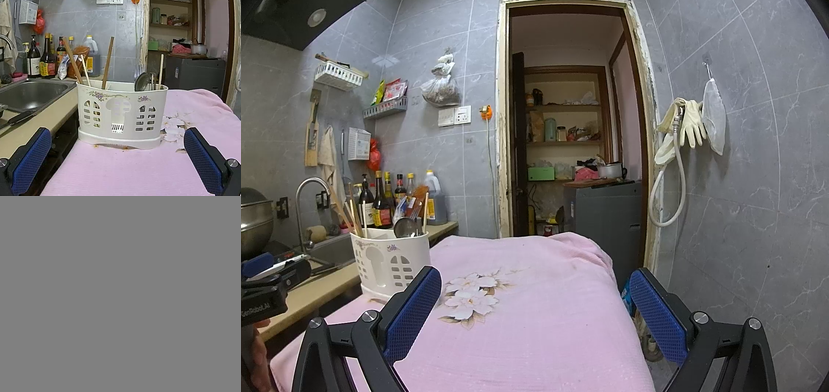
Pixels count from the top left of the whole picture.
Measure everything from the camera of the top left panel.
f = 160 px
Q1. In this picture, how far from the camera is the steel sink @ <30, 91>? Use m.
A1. roughly 0.780 metres

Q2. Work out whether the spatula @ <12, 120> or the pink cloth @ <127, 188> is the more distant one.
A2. the spatula

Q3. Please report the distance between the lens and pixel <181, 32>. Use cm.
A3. roughly 204.6 centimetres

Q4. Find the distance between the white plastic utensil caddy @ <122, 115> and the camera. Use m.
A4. roughly 0.299 metres

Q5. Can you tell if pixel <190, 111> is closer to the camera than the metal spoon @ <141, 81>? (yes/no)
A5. no

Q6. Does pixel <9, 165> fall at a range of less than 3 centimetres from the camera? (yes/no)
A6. no

